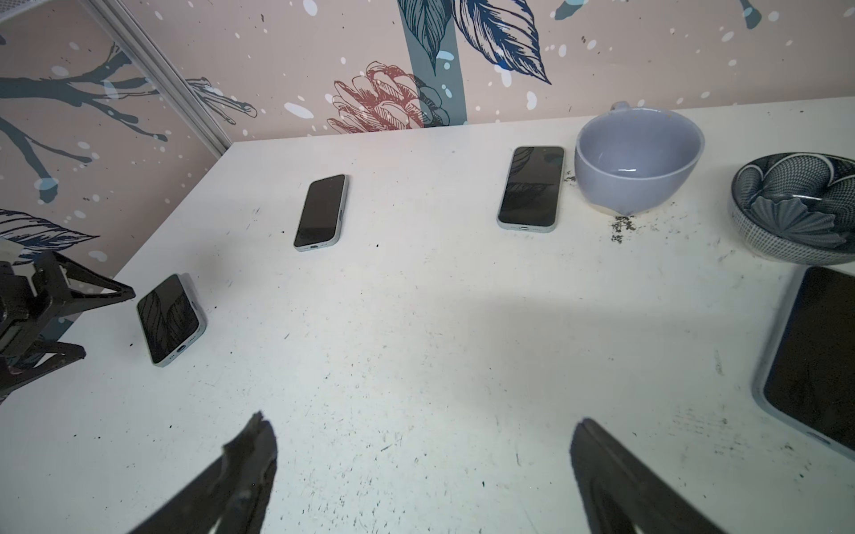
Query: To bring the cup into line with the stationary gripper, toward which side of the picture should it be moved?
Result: Left
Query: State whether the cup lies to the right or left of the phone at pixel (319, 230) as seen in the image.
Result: Right
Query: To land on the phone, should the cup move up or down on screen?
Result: Down
